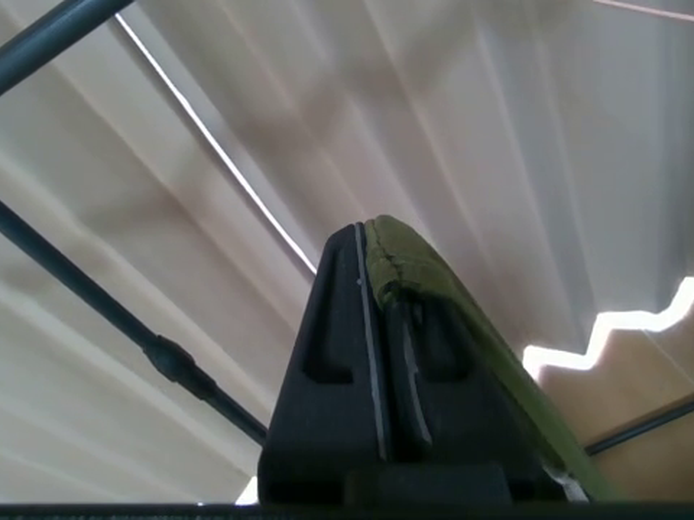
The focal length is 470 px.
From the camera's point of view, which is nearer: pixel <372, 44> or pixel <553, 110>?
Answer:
pixel <372, 44>
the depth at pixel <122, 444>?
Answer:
~104.2 cm
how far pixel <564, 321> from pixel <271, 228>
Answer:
~66.9 cm
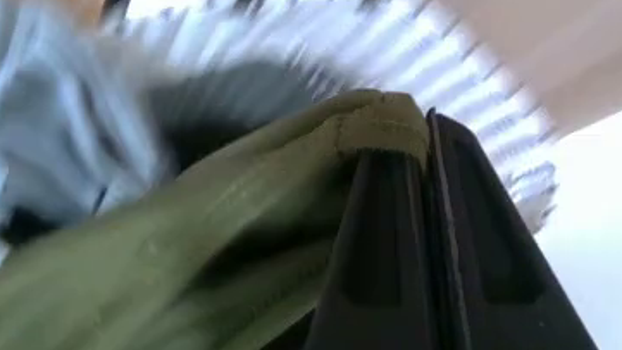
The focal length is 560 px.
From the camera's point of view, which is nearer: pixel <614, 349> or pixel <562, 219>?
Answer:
pixel <614, 349>
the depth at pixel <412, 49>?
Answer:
~54.0 cm
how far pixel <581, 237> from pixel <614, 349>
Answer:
~17.6 cm
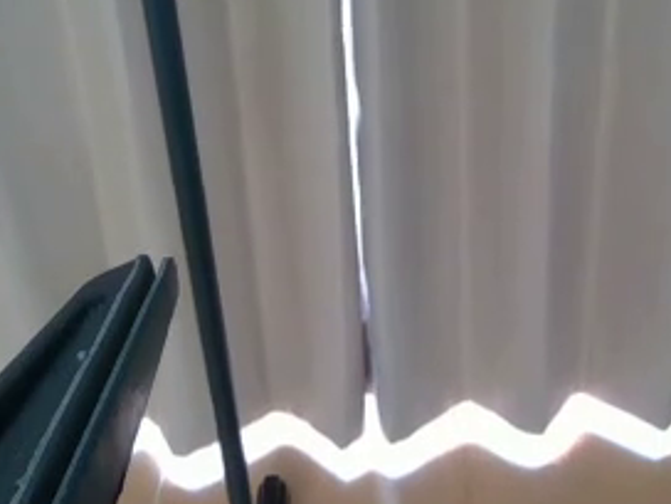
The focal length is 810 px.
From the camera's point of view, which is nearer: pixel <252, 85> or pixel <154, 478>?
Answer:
pixel <252, 85>
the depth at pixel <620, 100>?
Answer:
~85.9 cm
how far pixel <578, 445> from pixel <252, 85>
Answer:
~63.4 cm
